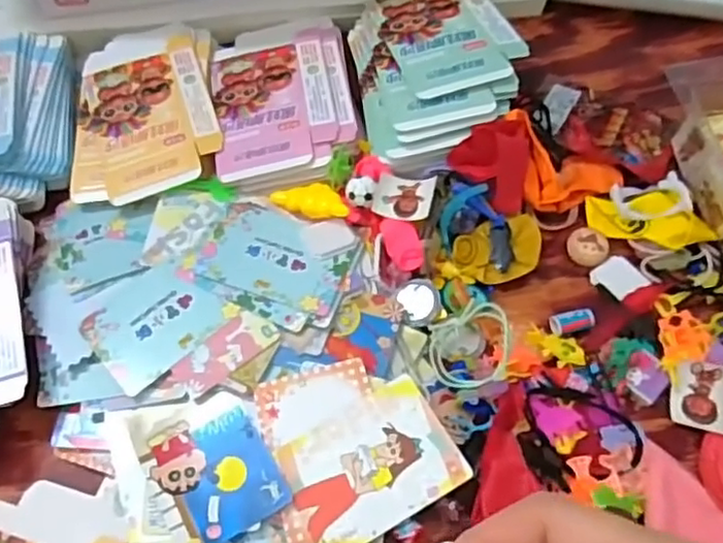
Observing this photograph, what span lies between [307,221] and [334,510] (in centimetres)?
17.6

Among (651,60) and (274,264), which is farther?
(651,60)

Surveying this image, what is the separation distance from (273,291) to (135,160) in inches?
5.47

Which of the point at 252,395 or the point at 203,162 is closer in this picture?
the point at 252,395

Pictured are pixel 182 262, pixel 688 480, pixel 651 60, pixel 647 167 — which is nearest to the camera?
pixel 688 480

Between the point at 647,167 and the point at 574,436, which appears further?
the point at 647,167

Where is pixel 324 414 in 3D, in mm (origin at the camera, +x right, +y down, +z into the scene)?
(-21, 77, 374)

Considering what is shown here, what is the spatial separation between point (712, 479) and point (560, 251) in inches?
5.80

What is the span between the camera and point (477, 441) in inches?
14.82

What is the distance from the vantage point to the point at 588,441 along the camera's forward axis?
15.04 inches

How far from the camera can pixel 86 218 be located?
446 millimetres

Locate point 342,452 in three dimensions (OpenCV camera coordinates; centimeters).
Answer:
(-1.1, 9.5, 36.7)

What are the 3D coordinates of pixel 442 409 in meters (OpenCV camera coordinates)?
(0.043, 0.074, 0.381)

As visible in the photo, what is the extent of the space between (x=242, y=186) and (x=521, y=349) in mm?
199

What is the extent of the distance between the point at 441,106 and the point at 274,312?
166 mm

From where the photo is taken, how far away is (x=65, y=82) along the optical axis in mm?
486

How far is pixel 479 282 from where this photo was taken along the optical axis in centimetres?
42.6

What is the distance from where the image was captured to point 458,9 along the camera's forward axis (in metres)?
0.482

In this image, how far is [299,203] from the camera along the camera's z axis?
1.438 feet

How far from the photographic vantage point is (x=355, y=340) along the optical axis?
40.0 cm

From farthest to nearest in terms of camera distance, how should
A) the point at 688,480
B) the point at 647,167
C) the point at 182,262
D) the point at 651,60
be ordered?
the point at 651,60 → the point at 647,167 → the point at 182,262 → the point at 688,480

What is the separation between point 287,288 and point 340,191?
78mm

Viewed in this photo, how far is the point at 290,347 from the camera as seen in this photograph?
1.284 ft
